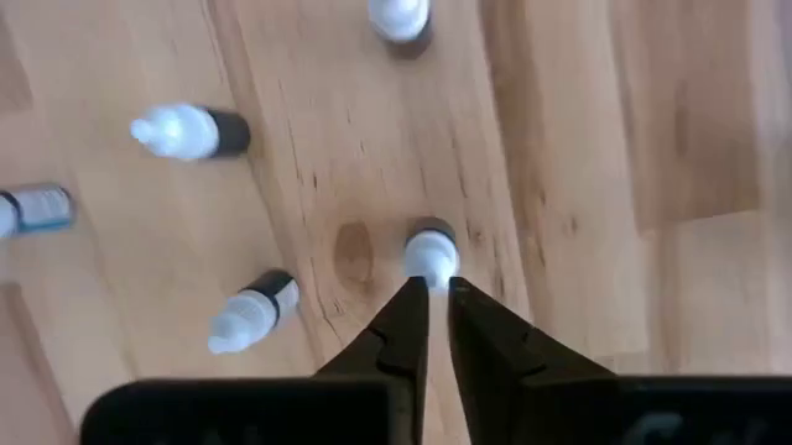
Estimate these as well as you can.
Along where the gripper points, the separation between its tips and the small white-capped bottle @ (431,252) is 4 cm.
